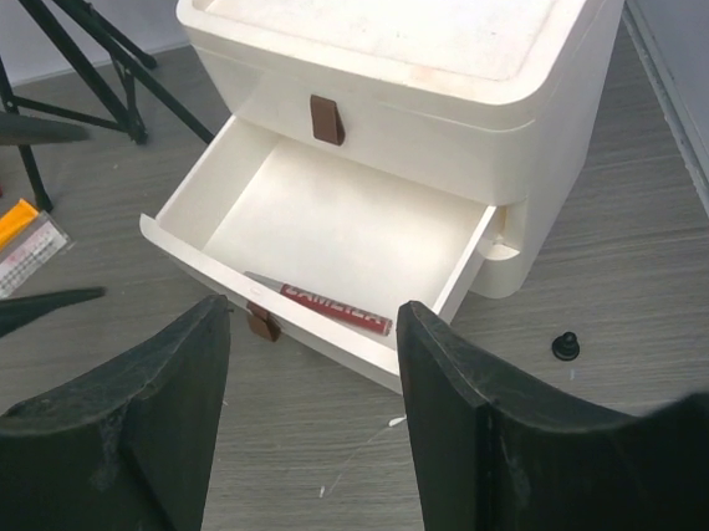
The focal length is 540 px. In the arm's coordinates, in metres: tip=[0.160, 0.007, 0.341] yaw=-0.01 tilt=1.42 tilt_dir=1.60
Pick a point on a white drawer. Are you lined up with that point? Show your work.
White drawer: at (282, 212)
Where the gripper would land, going straight down: (425, 479)
Error right in the picture: about -0.096 m
Error up in the picture: about 0.216 m
Picture right, in the arm's axes = (cos(yaw), sin(yaw)) = (cos(-0.01), sin(-0.01)) = (1.000, -0.010)
Picture up, in the arm's axes = (-sin(yaw), cos(yaw)) = (0.010, 1.000)
Move = error right * picture right + error up * picture up = -0.096 * (1.000, -0.010) + 0.216 * (0.010, 1.000) = (-0.094, 0.217) m
Target = tip + move = (0.160, 0.007) + (-0.094, 0.217) = (0.066, 0.224) m
Distance to move = sqrt((-0.094)^2 + 0.217^2) = 0.236 m
Lined up (within 0.02 m)? 0.236 >= 0.02, so no
